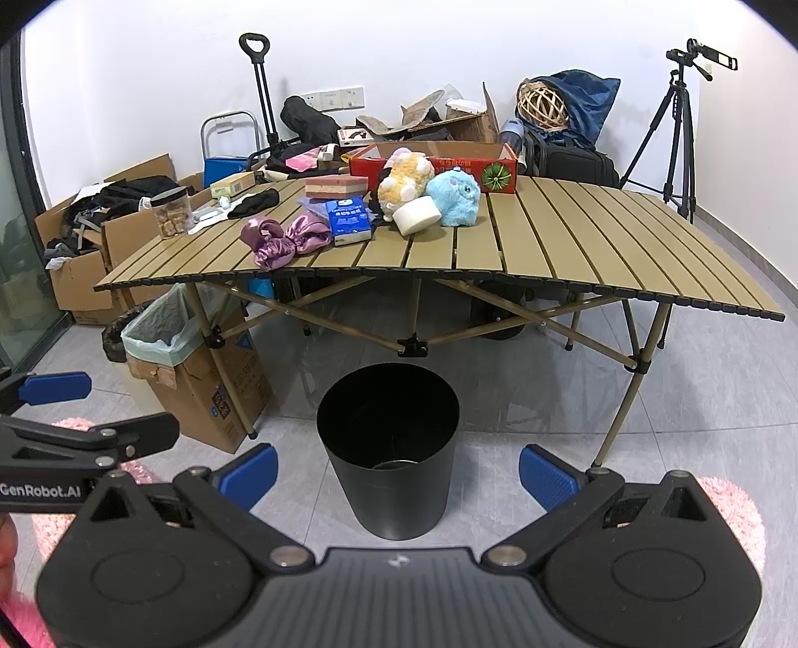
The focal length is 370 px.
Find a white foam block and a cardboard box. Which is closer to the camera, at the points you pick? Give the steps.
White foam block: at (419, 212), depth: about 45.5 cm
Cardboard box: at (483, 160), depth: about 61.6 cm
Depths: 45.5 < 61.6
Answer: white foam block
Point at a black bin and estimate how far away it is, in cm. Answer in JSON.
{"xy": [386, 421], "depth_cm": 71.6}
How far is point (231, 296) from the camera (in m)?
0.738
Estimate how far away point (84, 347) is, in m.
1.266
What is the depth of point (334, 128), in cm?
116.0
